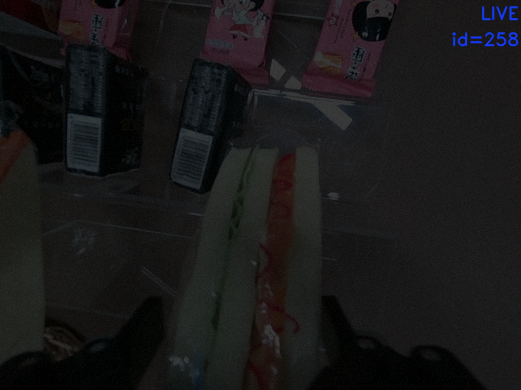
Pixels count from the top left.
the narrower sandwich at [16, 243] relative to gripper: left 0.121 m / up 0.026 m / forward 0.013 m
